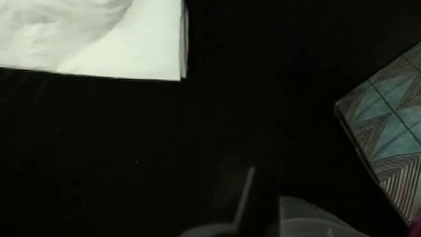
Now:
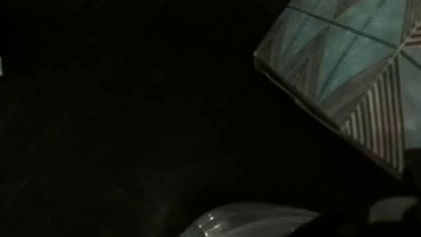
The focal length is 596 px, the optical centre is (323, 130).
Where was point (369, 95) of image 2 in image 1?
[402, 171]
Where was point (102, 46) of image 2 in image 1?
[243, 71]
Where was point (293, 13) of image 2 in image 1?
[371, 89]
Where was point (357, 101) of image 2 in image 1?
[394, 171]
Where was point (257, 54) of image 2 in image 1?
[338, 104]
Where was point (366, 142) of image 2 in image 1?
[391, 195]
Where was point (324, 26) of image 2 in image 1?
[388, 111]
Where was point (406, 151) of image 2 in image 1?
[412, 207]
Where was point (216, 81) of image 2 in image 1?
[305, 113]
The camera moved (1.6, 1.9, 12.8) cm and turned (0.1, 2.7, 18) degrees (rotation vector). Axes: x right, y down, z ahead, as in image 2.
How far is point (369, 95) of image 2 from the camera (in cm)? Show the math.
Same point in image 1: (402, 171)
Lens distortion: small
Corrected for the turn = (402, 171) rotated by (-0.1, -2.7, -18) degrees = (383, 150)
Shift in y = 150 − 95 = 55 px
Pixels from centre = 150 − 130 = 20 px
Depth = (focal length × move down − pixels from centre × move ahead) ÷ shift = (596 × 1.9 − 20 × 12.8) ÷ 55 = (1132.4 − 256) ÷ 55 = 876.4 ÷ 55 = 15.9 cm
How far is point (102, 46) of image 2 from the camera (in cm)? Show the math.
Same point in image 1: (243, 71)
Lens distortion: small
Corrected for the turn = (243, 71) rotated by (-0.1, -2.7, -18) degrees = (200, 104)
Shift in x = 200 − 102 = 98 px
Pixels from centre = 200 − 323 = -123 px
Depth = (focal length × move right − pixels from centre × move ahead) ÷ shift = (596 × 1.6 − (-123) × 12.8) ÷ 98 = (953.6 − (-1574.4)) ÷ 98 = 2528 ÷ 98 = 25.8 cm
